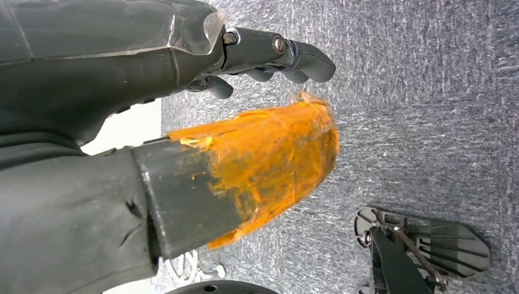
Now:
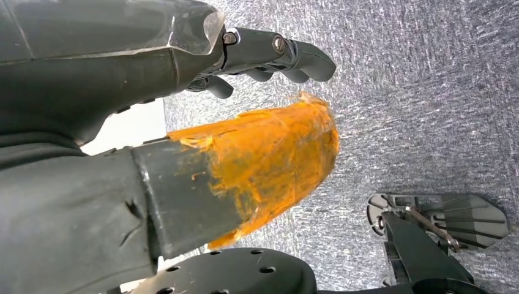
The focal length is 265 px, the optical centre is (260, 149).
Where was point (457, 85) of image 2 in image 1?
[467, 114]
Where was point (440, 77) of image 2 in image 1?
[451, 102]
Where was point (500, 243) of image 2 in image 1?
[479, 275]
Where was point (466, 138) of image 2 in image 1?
[466, 169]
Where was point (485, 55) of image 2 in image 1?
[501, 88]
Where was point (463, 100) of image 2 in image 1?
[470, 130]
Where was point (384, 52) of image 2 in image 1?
[399, 66]
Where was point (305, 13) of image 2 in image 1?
[323, 9]
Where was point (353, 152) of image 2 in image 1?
[350, 161]
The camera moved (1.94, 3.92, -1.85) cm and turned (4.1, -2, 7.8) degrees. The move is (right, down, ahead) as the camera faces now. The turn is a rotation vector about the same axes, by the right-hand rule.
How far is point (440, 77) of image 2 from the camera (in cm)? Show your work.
In image 1: (451, 102)
Lens distortion: small
Without the rotation = (451, 102) rotated by (-4.1, 2, -7.8) degrees = (456, 94)
Shift in y = 94 - 77 = 17 px
Pixels from centre = 94 - 149 = -55 px
Depth = (focal length × move down - pixels from centre × move ahead) / shift = (265 × 3.92 - (-55) × (-1.85)) / 17 = (1038.8 - 101.75) / 17 = 937.05 / 17 = 55.1 cm
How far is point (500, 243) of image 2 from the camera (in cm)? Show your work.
In image 1: (479, 275)
Lens distortion: small
Without the rotation = (479, 275) rotated by (-4.1, 2, -7.8) degrees = (521, 269)
Shift in y = 269 - 243 = 26 px
Pixels from centre = 269 - 149 = 120 px
Depth = (focal length × move down - pixels from centre × move ahead) / shift = (265 × 3.92 - 120 × (-1.85)) / 26 = (1038.8 - (-222)) / 26 = 1260.8 / 26 = 48.5 cm
